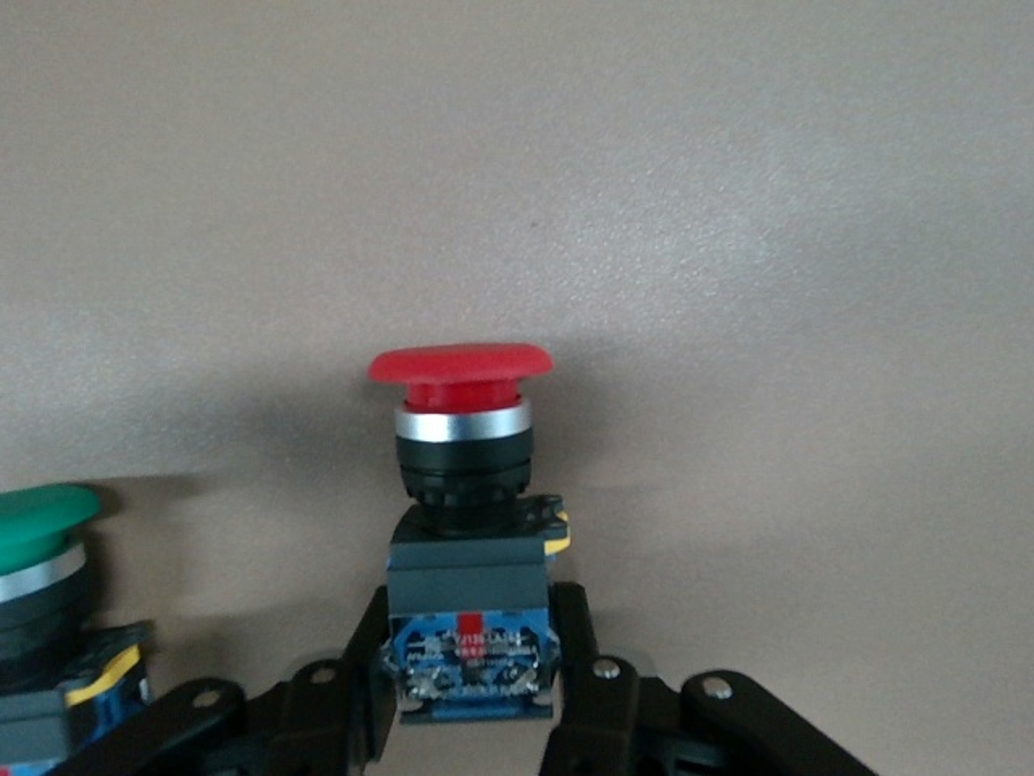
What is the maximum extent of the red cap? 3.1 centimeters.
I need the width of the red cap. 1.5 centimeters.
